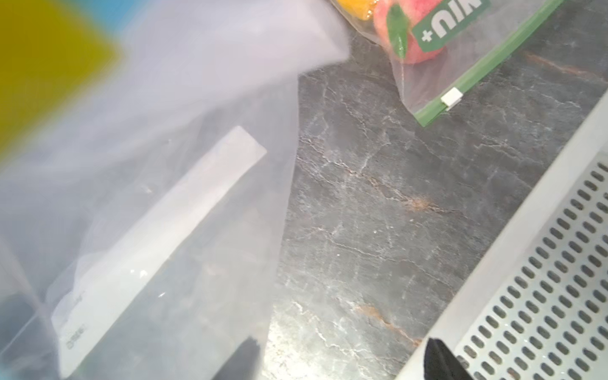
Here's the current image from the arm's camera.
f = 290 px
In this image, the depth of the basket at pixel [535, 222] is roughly 13 cm.
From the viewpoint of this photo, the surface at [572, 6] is 24 cm away.
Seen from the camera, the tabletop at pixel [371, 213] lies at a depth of 26 cm.
